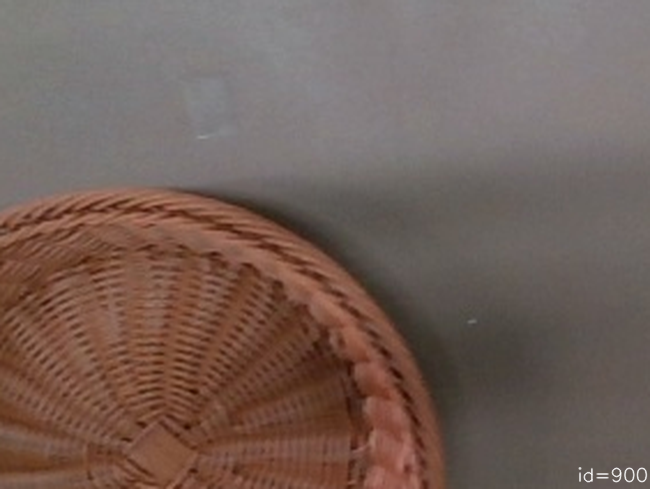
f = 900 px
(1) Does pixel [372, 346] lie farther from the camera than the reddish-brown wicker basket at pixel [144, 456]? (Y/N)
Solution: N
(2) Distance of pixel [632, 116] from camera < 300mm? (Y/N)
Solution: N
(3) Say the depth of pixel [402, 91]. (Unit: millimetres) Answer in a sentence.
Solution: From the lens, pixel [402, 91] is about 457mm away.
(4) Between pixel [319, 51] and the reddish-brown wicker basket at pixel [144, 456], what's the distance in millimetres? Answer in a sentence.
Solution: A straight line from pixel [319, 51] to the reddish-brown wicker basket at pixel [144, 456] would be 236mm long.
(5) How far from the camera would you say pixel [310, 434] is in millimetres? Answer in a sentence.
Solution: The camera is separated from pixel [310, 434] by 483mm.
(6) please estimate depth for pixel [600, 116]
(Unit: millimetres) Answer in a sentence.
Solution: The camera is separated from pixel [600, 116] by 450mm.
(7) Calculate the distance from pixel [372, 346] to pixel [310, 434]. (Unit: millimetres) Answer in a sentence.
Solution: As the crow flies, pixel [372, 346] to pixel [310, 434] is 85mm.
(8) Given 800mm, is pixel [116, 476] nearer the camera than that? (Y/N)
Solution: Y
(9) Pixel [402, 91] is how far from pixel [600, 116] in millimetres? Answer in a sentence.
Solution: The Euclidean distance from pixel [600, 116] to pixel [402, 91] measures 102mm.
